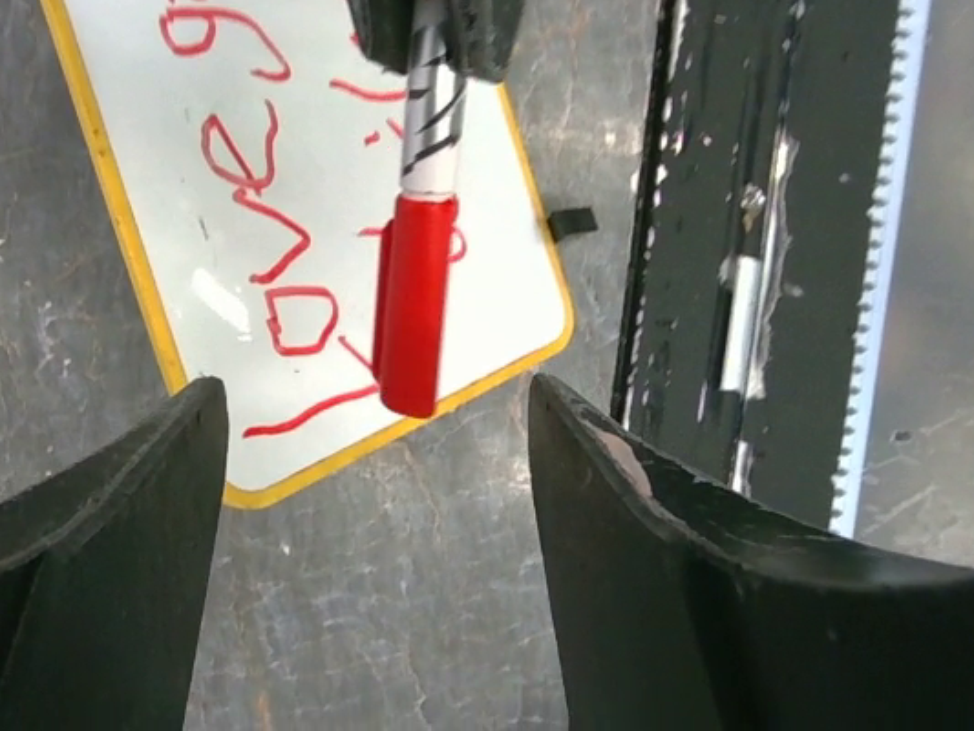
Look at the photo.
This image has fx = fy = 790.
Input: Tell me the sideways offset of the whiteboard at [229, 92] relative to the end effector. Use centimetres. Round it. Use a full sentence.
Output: The lateral move that lines the hand up with the whiteboard at [229, 92] is 5 centimetres to the left.
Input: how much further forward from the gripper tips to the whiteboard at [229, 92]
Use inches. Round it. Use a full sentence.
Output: In the gripper's forward direction, the gap from the tips to the whiteboard at [229, 92] measures 6 inches.
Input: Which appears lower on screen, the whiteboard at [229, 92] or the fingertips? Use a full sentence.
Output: The fingertips are lower in the shot.
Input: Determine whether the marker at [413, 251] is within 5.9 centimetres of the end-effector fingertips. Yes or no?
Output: yes
